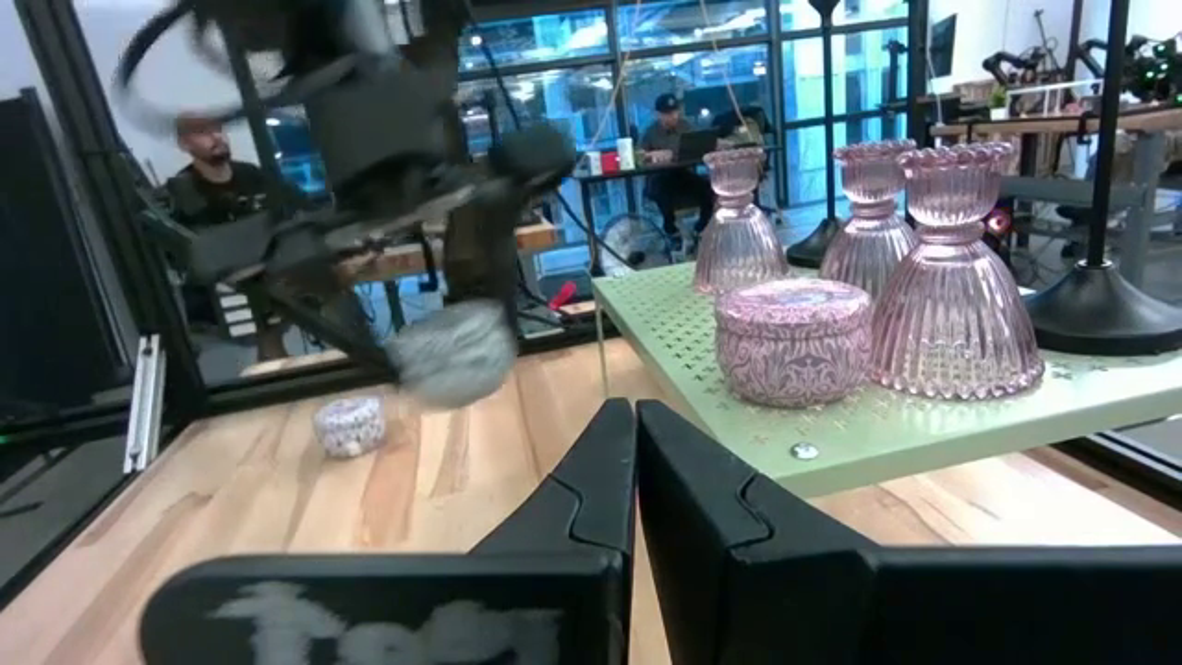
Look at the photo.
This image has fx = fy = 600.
larger camera distance the pink patterned round tin seen at (795, 322) or the lavender holder seen at (351, 422) = the lavender holder
the lavender holder seen at (351, 422) span across = 59 millimetres
point-to-point distance the pink patterned round tin seen at (795, 322)–the lavender holder seen at (351, 422) = 437 millimetres
